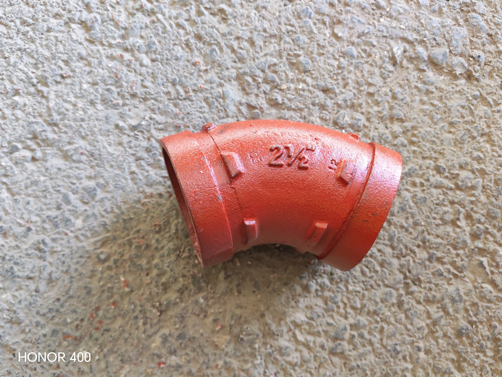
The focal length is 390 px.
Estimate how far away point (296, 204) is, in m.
0.188
